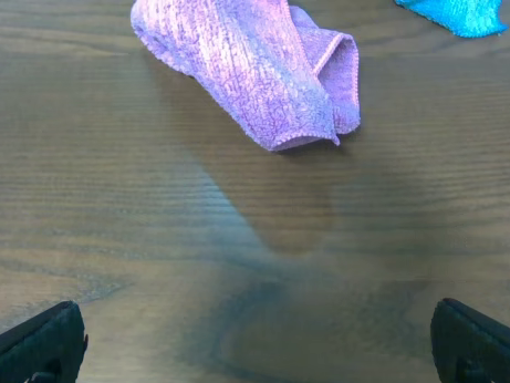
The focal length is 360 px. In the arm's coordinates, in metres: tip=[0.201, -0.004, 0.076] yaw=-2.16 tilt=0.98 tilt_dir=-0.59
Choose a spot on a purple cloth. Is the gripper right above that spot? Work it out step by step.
Purple cloth: at (272, 64)
Going straight down, the gripper lands at: (249, 368)
Error right in the picture ≈ 0.011 m
Error up in the picture ≈ 0.141 m
Picture right, in the arm's axes = (cos(yaw), sin(yaw)) = (cos(-2.16), sin(-2.16)) = (-0.556, -0.831)
Picture up, in the arm's axes = (-sin(yaw), cos(yaw)) = (0.831, -0.556)
Move = error right · picture right + error up · picture up = 0.011 · (-0.556, -0.831) + 0.141 · (0.831, -0.556) = (0.111, -0.088) m
Goal = tip + move = (0.201, -0.004) + (0.111, -0.088) = (0.312, -0.092) m
Length of the move = √(0.111² + (-0.088)²) = 0.142 m
Lined up (within 0.02 m)? 0.142 ≥ 0.02, so no
